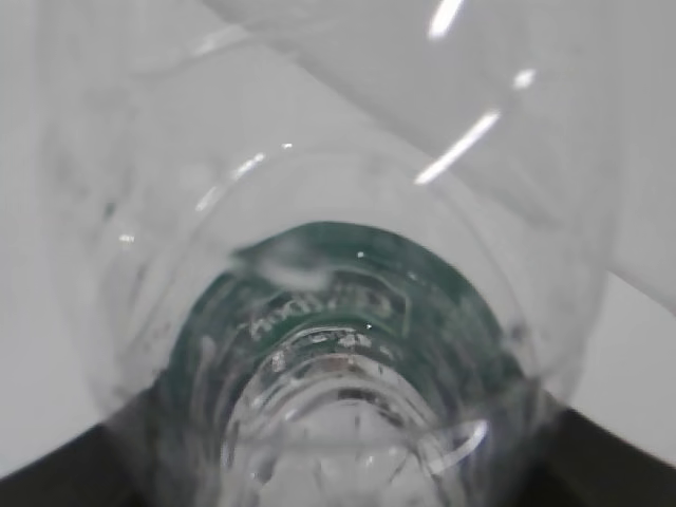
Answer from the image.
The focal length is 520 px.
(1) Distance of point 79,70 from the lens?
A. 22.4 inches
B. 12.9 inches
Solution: B
